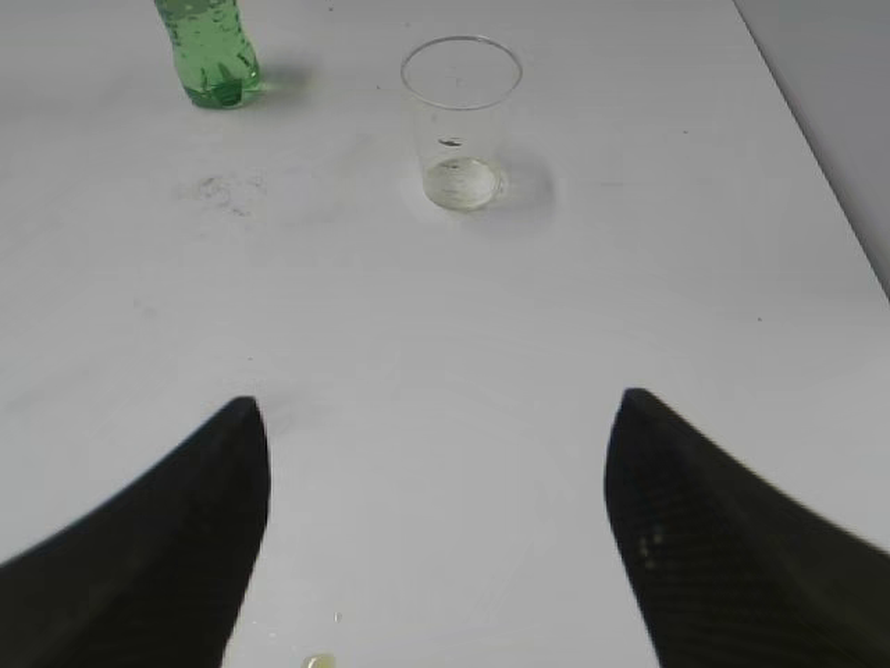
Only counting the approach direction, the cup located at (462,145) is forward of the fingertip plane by 31.9 centimetres.
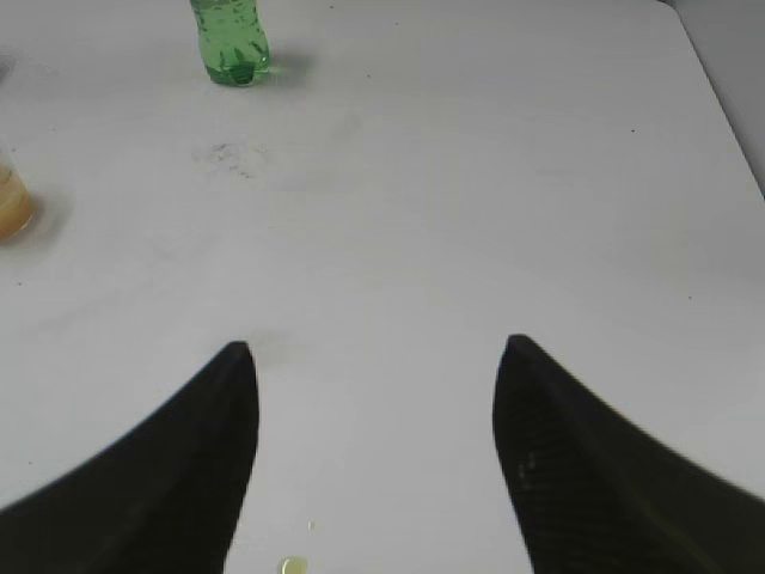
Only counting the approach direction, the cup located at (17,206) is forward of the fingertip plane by 31.4 centimetres.
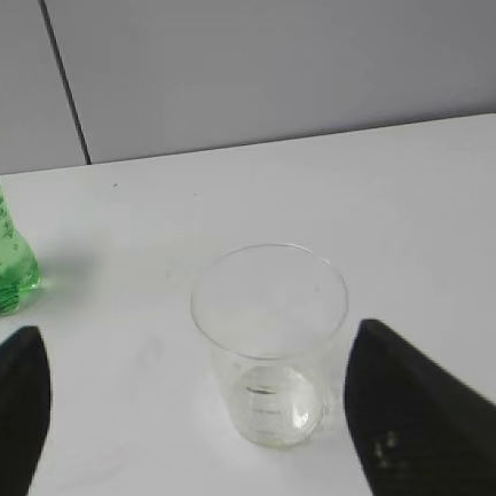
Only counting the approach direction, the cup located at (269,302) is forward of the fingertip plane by 20.4 centimetres.
